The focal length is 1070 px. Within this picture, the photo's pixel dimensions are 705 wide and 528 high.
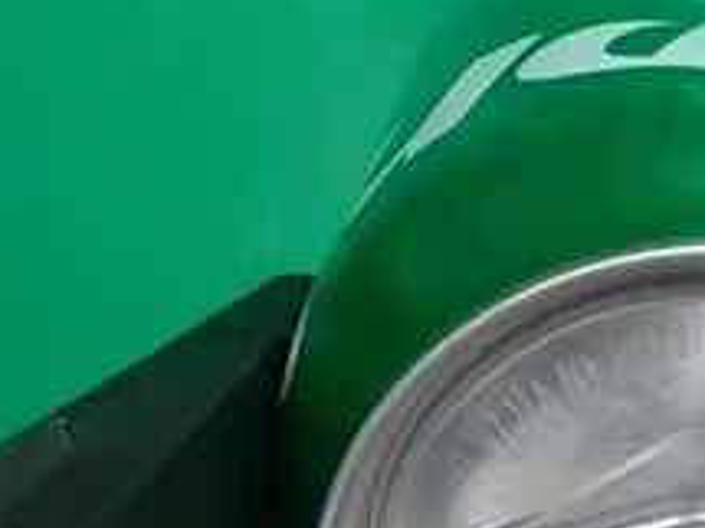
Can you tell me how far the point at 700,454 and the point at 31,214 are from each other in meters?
0.251

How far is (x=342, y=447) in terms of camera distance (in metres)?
0.082

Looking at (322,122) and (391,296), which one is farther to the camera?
(322,122)

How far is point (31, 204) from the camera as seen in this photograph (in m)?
0.302

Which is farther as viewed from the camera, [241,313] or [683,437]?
[241,313]

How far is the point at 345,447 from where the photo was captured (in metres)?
0.081

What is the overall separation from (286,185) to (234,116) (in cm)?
2.4

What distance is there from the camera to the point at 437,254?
0.272 ft

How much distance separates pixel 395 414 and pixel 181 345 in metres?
0.022

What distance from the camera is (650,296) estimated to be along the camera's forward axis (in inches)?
2.89

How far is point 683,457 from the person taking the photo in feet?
0.251

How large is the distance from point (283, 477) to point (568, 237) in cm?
3.4

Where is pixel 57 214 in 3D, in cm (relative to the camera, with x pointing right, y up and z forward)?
(-7.5, 1.4, 30.0)

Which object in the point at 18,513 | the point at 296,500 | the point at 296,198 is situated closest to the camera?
the point at 18,513

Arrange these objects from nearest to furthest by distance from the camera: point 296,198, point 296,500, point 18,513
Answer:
point 18,513 → point 296,500 → point 296,198

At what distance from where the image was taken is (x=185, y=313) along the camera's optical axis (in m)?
0.289

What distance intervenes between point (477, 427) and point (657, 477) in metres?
0.014

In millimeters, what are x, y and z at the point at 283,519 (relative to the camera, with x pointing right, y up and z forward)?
(-5, -21, 95)

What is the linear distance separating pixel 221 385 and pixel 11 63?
0.804 ft

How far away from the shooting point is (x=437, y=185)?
9.0 centimetres

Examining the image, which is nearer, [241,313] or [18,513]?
[18,513]

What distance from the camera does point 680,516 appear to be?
7.8cm

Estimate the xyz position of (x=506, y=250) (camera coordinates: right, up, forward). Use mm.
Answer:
(11, 1, 78)
